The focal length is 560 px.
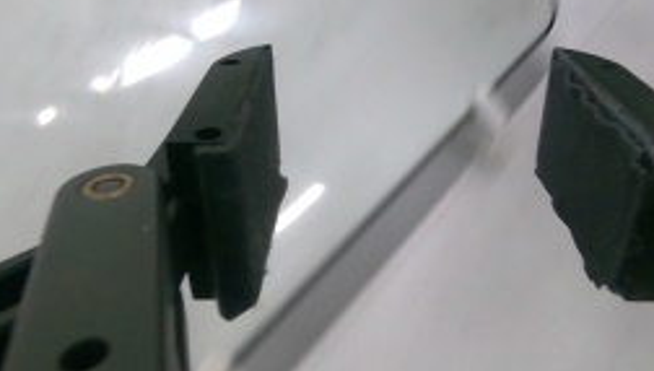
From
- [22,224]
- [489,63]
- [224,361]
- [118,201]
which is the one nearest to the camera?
[118,201]

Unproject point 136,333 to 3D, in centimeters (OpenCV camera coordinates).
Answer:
(-1.8, 1.4, 5.7)

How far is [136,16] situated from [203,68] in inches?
1.07

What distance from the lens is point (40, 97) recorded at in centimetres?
17.1

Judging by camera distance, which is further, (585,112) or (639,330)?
(639,330)

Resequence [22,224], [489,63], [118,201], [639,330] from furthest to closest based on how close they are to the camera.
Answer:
[489,63]
[639,330]
[22,224]
[118,201]

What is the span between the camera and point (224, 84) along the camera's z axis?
98 millimetres

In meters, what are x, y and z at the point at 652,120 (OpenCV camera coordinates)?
(0.050, -0.010, 0.082)

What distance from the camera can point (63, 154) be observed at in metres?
0.172

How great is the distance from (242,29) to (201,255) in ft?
0.453

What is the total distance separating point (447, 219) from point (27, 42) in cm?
18.2

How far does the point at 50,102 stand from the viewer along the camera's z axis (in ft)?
0.565

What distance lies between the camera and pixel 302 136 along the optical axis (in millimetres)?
214

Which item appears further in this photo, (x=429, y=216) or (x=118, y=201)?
(x=429, y=216)

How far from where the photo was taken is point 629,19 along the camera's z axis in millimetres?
366

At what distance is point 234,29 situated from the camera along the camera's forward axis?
205 mm

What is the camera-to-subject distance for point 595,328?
22.8 cm

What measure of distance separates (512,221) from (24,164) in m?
0.199

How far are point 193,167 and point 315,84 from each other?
143mm

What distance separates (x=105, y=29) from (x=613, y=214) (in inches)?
6.32

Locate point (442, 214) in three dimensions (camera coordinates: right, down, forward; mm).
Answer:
(55, 13, 264)

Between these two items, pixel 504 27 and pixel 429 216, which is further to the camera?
pixel 504 27

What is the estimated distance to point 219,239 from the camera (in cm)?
8.6
